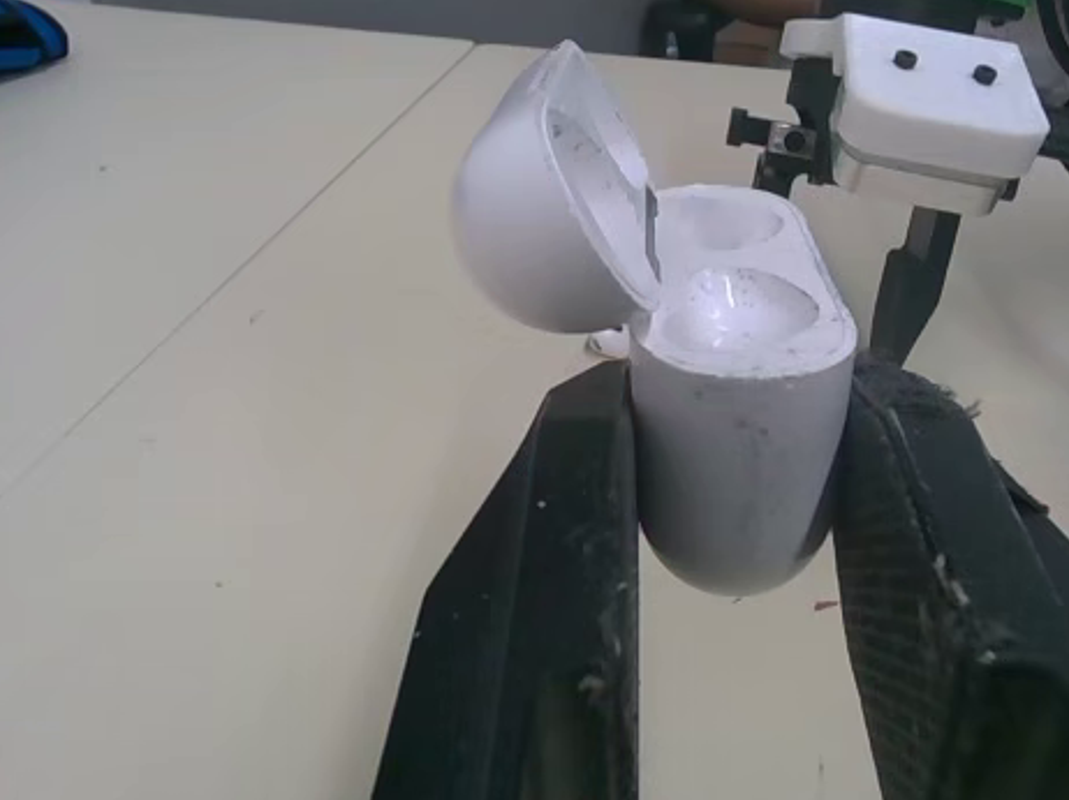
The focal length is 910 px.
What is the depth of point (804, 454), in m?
0.078
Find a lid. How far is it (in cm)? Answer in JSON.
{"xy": [551, 200], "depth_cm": 7.7}
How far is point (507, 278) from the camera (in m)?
0.081
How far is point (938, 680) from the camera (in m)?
0.062
